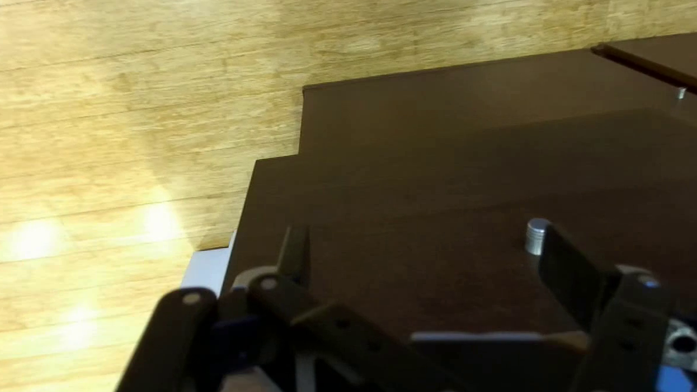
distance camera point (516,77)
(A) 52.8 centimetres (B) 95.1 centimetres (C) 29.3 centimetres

B

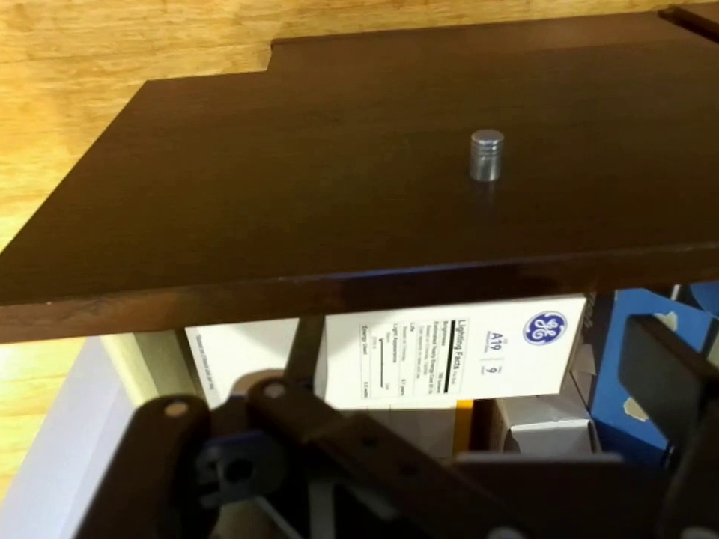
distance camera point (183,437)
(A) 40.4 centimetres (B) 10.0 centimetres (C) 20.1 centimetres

B

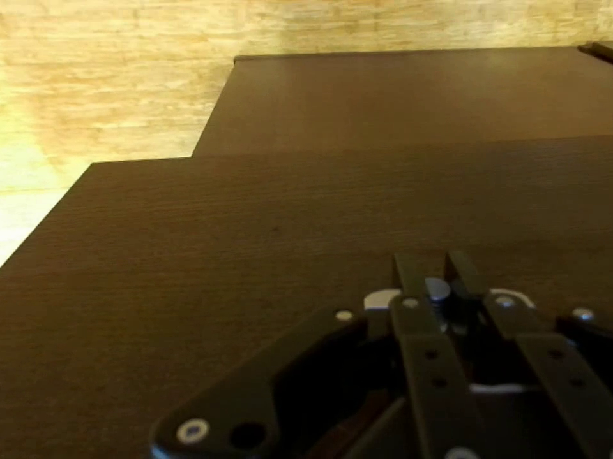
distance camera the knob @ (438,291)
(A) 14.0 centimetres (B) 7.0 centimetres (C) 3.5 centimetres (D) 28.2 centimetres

A

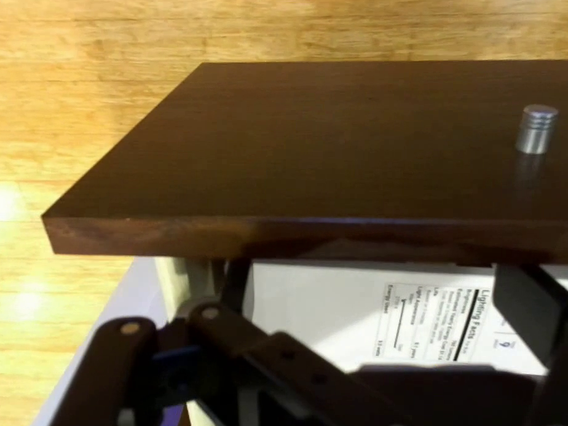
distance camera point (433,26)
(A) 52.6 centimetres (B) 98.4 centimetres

B

